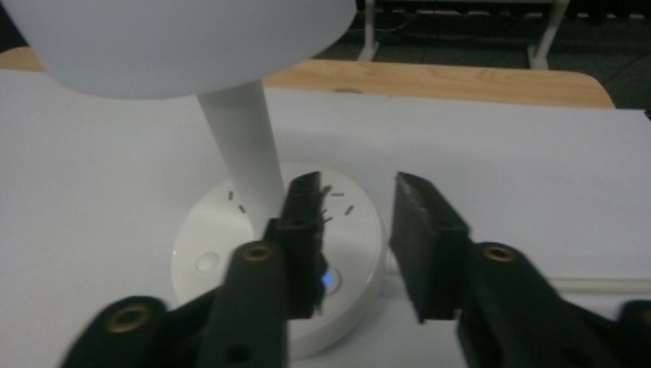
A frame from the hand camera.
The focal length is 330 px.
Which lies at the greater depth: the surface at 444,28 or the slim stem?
the surface at 444,28
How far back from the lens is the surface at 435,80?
36.4 cm
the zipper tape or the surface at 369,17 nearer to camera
not in this picture
